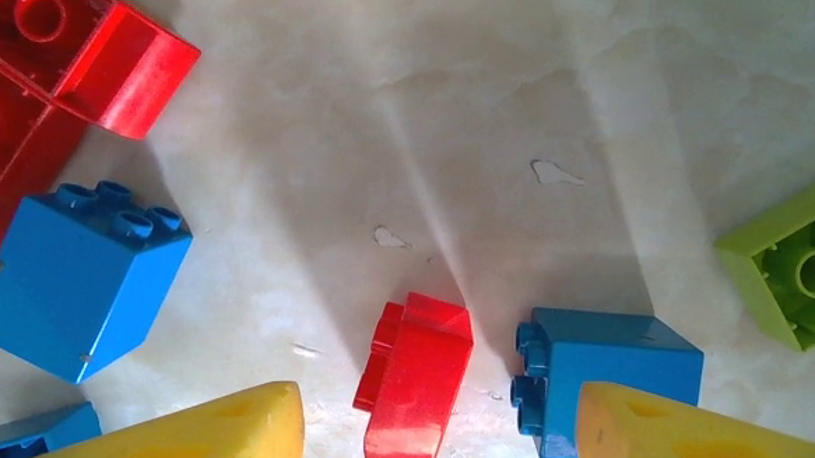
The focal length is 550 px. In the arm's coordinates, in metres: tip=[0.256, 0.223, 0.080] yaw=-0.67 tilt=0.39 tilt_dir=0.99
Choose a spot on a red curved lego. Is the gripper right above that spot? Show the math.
Red curved lego: pixel (414, 414)
Where the gripper would land: (446, 333)
Gap right in the picture ≈ -0.008 m
Gap up in the picture ≈ -0.020 m
Picture right, in the arm's axes = (cos(yaw), sin(yaw)) = (cos(-0.67), sin(-0.67)) = (0.784, -0.621)
Picture up, in the arm's axes = (-sin(yaw), cos(yaw)) = (0.621, 0.784)
Move = gap right * picture right + gap up * picture up = -0.008 * (0.784, -0.621) + (-0.020) * (0.621, 0.784) = (-0.019, -0.011) m
Goal = tip + move = (0.256, 0.223) + (-0.019, -0.011) = (0.237, 0.212) m
Length of the move = sqrt((-0.019)^2 + (-0.011)^2) = 0.022 m
Lined up (within 0.02 m)? 0.022 >= 0.02, so no
